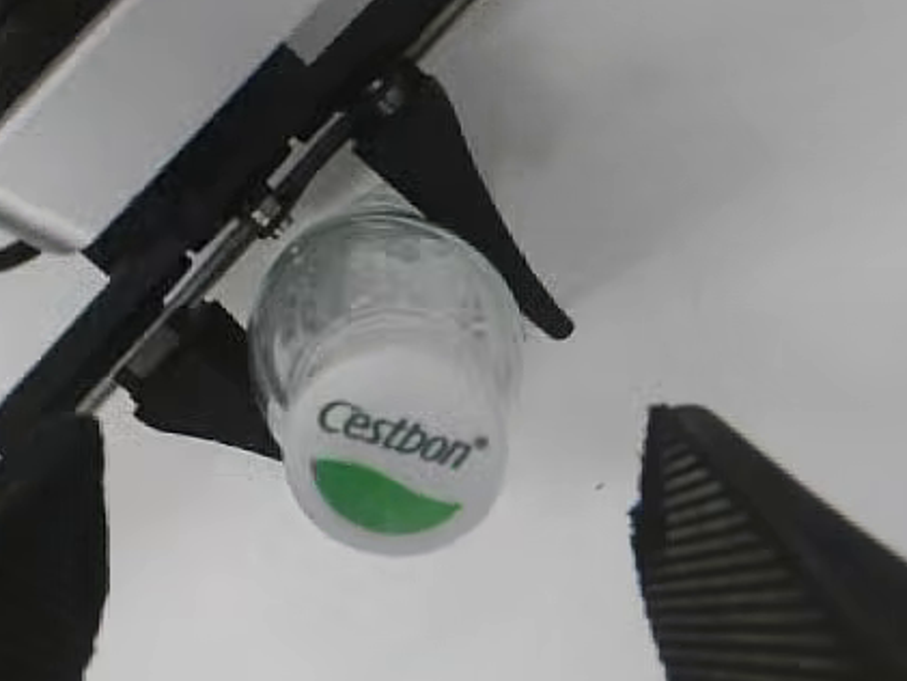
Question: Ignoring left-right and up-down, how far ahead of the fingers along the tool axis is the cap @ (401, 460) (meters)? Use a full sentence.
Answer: For the fingertips to be even with the cap @ (401, 460), the arm must advance 0.020 meters.

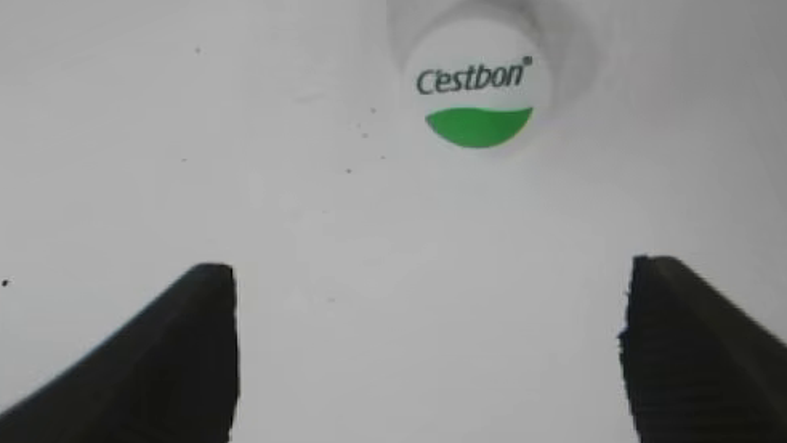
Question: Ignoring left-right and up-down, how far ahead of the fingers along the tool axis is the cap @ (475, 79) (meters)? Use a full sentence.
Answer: For the fingertips to be even with the cap @ (475, 79), the arm must advance 0.031 meters.

